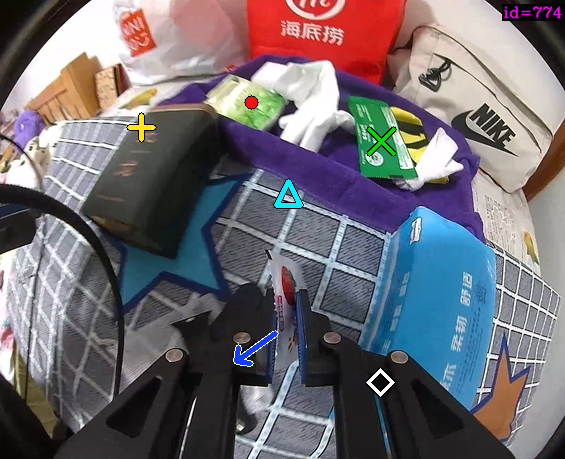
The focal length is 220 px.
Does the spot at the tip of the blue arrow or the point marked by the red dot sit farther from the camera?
The point marked by the red dot
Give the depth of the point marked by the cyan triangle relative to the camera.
7.2 inches
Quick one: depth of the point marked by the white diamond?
2.5 inches
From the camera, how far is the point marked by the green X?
7.2 inches
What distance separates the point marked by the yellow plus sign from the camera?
5.3 inches
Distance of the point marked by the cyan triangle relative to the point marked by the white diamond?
6.1 inches
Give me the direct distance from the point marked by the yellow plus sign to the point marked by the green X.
8.7 inches
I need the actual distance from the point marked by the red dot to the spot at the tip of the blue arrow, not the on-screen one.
8.7 inches
